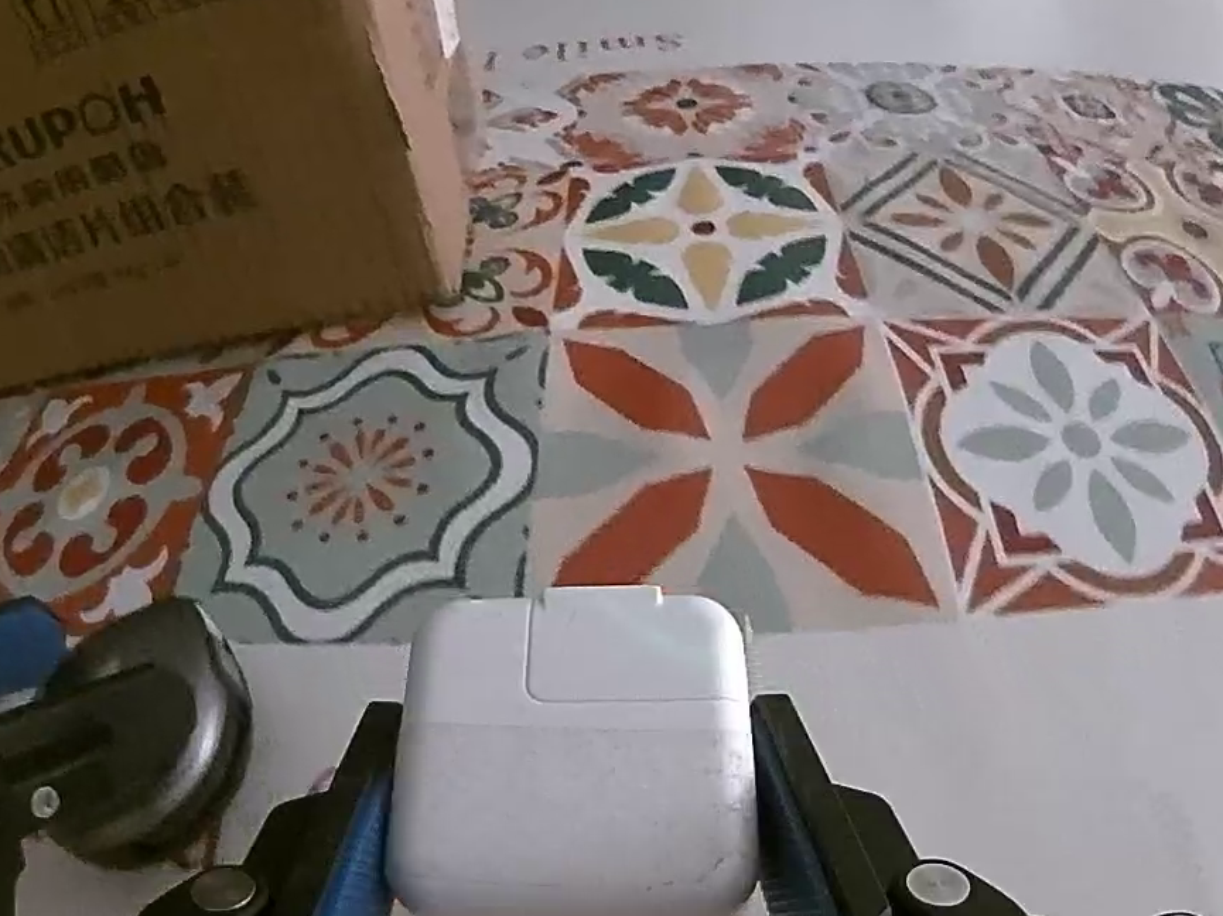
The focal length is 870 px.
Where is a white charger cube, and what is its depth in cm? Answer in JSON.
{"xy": [573, 751], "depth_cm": 9.8}
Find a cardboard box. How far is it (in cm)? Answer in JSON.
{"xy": [173, 113], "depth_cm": 19.6}
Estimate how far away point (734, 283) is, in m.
0.248
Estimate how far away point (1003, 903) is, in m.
0.070
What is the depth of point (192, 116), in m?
0.197
